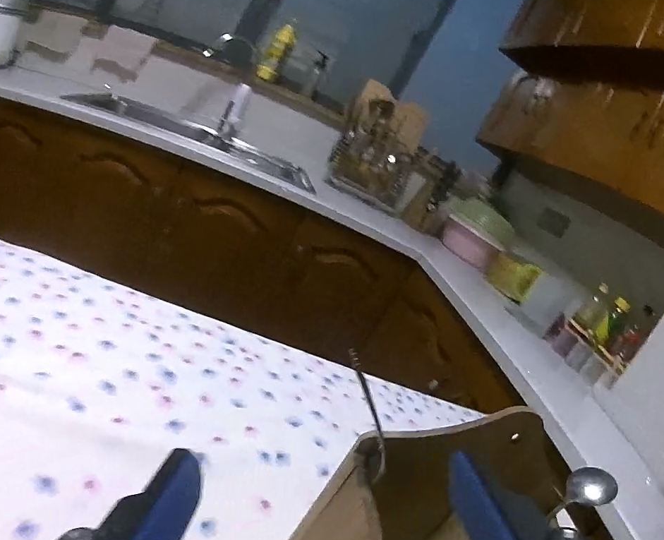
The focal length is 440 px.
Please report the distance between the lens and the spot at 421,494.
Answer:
191 millimetres.
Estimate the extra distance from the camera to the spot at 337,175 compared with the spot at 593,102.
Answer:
408 millimetres.
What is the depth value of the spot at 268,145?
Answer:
1606 millimetres.
